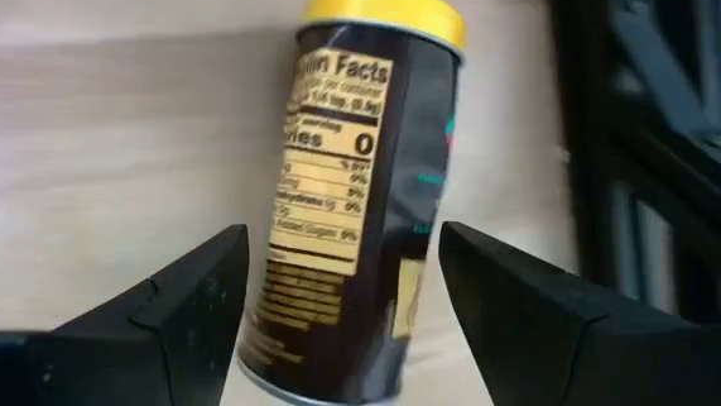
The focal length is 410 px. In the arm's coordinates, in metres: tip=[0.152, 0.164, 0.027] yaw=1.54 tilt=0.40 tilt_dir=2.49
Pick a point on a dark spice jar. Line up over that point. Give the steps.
Dark spice jar: at (355, 191)
Going straight down, the gripper lands at: (354, 246)
Offset right in the picture ≈ -0.003 m
Offset up in the picture ≈ 0.016 m
Picture right, in the arm's axes = (cos(yaw), sin(yaw)) = (cos(1.54), sin(1.54)) = (0.031, 1.000)
Picture up, in the arm's axes = (-sin(yaw), cos(yaw)) = (-1.000, 0.031)
Move = offset right · picture right + offset up · picture up = -0.003 · (0.031, 1.000) + 0.016 · (-1.000, 0.031) = (-0.016, -0.003) m
New position = tip + move = (0.152, 0.164) + (-0.016, -0.003) = (0.136, 0.161) m
Distance to move = √((-0.016)² + (-0.003)²) = 0.016 m
Lined up already (within 0.02 m)? 0.016 < 0.02, so yes
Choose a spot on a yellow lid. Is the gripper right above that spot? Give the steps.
Yellow lid: at (383, 9)
Going straight down, the gripper lands at: (354, 246)
Offset right in the picture ≈ 0.003 m
Offset up in the picture ≈ 0.059 m
Picture right, in the arm's axes = (cos(yaw), sin(yaw)) = (cos(1.54), sin(1.54)) = (0.031, 1.000)
Picture up, in the arm's axes = (-sin(yaw), cos(yaw)) = (-1.000, 0.031)
Move = offset right · picture right + offset up · picture up = 0.003 · (0.031, 1.000) + 0.059 · (-1.000, 0.031) = (-0.059, 0.005) m
New position = tip + move = (0.152, 0.164) + (-0.059, 0.005) = (0.093, 0.169) m
Distance to move = √((-0.059)² + 0.005²) = 0.059 m
Lined up (within 0.02 m)? 0.059 ≥ 0.02, so no
